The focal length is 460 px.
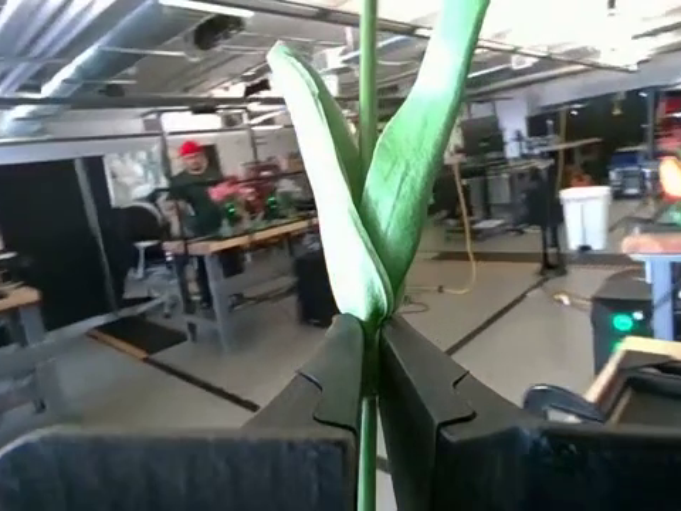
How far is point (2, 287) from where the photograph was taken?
2420mm

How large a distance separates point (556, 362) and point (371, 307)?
2.814 m

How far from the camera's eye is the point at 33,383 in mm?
2650

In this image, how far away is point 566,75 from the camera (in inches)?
198.56

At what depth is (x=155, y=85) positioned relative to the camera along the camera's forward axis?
16.642 feet

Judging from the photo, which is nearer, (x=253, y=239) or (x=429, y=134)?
(x=429, y=134)

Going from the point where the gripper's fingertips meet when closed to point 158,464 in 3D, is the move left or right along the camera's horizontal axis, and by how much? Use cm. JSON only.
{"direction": "left", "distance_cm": 2.1}

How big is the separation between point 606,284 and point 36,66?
4.679 metres

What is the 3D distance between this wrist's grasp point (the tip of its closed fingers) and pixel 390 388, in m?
0.028

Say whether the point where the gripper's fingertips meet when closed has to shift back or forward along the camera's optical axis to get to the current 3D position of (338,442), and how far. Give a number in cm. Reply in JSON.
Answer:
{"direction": "back", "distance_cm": 7.4}

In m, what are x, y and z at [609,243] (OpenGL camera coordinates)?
(2.533, 0.113, -4.376)

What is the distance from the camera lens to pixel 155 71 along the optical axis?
4973 mm

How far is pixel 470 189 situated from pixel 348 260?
561.3 centimetres

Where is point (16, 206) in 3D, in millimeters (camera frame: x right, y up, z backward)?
(-2899, 437, -3999)

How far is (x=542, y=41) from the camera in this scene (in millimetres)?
4993

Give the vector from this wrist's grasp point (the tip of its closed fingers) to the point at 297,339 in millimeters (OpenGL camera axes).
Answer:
(-340, -629, -3412)

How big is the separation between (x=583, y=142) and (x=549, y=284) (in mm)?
2135

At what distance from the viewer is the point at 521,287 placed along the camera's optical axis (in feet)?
12.775

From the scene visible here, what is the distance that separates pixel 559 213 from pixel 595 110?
1439mm

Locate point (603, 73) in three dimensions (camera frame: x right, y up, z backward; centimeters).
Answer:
(279.3, 193.5, -493.0)

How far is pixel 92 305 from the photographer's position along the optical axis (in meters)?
4.462

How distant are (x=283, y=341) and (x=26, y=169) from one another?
285.6cm

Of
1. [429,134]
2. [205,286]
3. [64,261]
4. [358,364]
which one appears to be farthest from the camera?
[64,261]

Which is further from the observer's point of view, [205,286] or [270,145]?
[270,145]

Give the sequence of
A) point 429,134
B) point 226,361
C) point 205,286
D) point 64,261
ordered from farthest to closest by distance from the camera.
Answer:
1. point 64,261
2. point 205,286
3. point 226,361
4. point 429,134

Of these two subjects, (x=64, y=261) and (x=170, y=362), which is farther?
(x=64, y=261)

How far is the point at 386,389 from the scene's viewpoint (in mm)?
85
